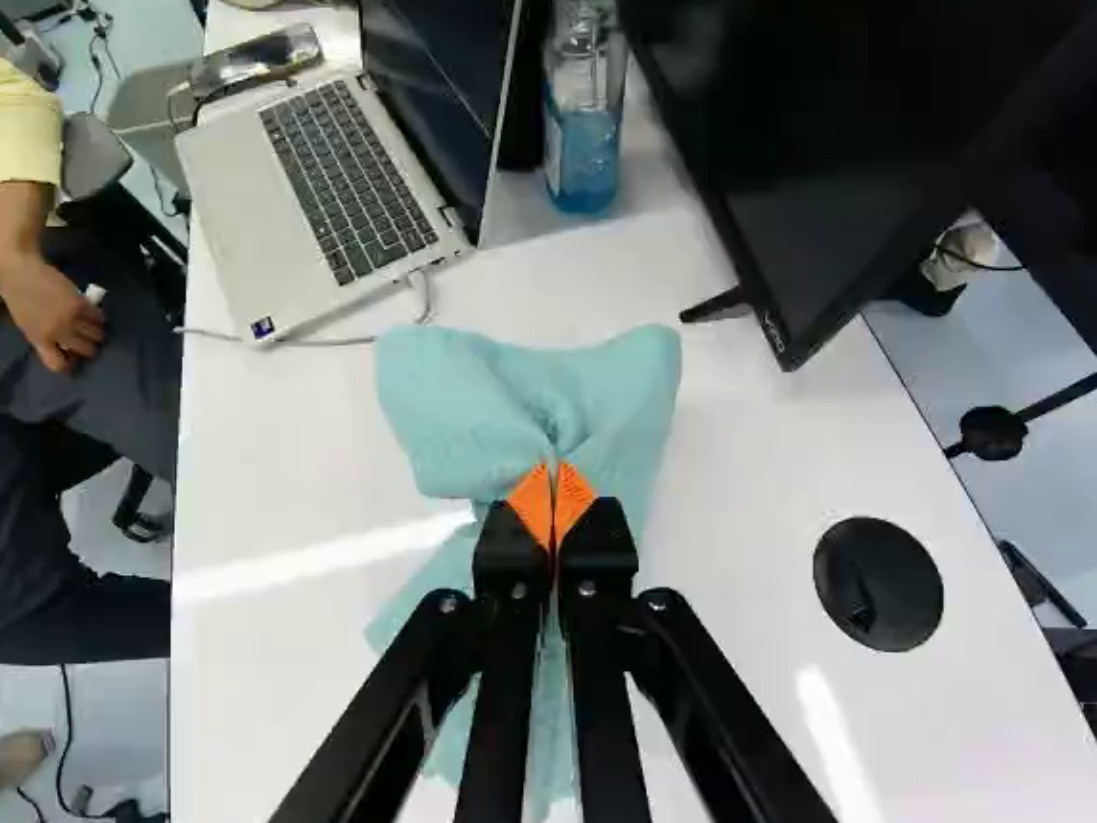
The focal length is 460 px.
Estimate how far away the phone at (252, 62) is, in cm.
55.6
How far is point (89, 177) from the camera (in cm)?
59.2
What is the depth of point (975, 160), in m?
0.175
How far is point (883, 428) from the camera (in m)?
0.367
